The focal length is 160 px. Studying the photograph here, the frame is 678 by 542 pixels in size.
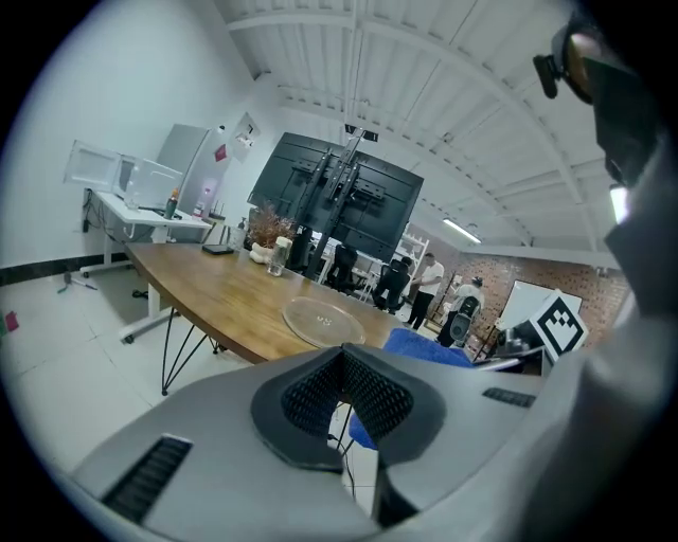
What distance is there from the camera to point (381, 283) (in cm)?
282.6

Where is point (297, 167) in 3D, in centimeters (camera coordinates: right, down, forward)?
(-31.8, -72.6, 100.4)

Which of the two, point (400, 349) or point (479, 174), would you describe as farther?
point (479, 174)

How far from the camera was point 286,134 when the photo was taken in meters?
1.111

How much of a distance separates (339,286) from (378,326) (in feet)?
6.863

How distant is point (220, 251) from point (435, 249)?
4.985 meters

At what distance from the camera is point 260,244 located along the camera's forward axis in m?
0.693

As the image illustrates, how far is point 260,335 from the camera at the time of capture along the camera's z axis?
28.9cm

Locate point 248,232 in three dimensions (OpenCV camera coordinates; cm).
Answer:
(-45.6, -18.3, 70.6)

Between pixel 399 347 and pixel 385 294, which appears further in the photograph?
pixel 385 294

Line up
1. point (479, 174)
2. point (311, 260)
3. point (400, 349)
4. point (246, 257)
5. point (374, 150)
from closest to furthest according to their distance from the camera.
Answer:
point (400, 349) → point (246, 257) → point (311, 260) → point (479, 174) → point (374, 150)

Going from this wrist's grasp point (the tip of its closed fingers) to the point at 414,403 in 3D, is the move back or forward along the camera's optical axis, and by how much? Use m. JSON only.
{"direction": "back", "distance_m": 0.062}

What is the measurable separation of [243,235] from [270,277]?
305 millimetres

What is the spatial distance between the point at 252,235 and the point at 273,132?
276.2cm

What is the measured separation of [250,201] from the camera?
1128 millimetres

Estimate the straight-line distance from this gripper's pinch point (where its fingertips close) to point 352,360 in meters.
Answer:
0.018

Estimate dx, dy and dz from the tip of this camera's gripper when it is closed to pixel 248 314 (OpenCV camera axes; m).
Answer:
(-0.224, 0.051, 0.223)

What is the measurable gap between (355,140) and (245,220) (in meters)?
0.915

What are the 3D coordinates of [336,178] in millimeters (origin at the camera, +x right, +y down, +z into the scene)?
(-38, -609, 979)

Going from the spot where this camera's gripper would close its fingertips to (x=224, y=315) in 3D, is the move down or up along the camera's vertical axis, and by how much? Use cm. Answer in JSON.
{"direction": "down", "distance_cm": 4.3}

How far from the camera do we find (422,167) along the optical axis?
8.298 feet

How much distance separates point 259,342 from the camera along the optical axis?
268mm

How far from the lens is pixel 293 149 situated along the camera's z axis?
1081mm

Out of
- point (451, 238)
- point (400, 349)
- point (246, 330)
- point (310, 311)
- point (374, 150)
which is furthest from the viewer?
point (451, 238)

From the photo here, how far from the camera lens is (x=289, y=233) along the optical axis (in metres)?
0.725

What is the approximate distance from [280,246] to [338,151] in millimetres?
920
